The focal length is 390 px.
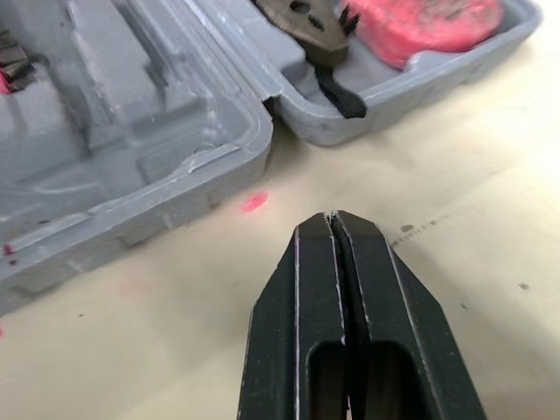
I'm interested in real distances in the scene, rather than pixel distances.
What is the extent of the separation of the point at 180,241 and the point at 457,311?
0.281ft

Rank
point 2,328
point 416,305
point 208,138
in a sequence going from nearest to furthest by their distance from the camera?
point 416,305, point 2,328, point 208,138

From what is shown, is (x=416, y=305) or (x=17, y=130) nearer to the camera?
(x=416, y=305)

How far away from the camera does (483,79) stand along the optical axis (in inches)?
6.22

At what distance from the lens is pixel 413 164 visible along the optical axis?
136 millimetres

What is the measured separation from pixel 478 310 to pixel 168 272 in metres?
0.092

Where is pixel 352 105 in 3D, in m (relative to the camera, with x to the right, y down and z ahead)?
(0.022, -0.032, 0.117)

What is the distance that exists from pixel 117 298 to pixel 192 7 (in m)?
0.108

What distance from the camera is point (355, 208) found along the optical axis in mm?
126

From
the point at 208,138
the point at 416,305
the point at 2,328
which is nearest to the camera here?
the point at 416,305

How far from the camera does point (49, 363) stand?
10.3 centimetres

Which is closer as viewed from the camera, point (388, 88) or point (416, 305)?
point (416, 305)

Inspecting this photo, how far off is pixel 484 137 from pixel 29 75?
0.167 m

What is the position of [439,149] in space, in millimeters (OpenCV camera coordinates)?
(59, -23, 140)

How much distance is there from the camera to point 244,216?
0.411 ft

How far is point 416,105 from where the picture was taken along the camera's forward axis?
0.453 ft

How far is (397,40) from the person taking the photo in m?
0.143

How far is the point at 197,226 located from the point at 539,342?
107 mm

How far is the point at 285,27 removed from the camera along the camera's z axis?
0.464 ft

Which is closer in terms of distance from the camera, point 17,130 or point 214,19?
point 17,130

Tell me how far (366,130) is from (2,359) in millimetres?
127

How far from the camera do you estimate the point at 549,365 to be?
103mm

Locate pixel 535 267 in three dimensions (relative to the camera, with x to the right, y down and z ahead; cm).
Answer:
(8.1, 1.8, 11.8)
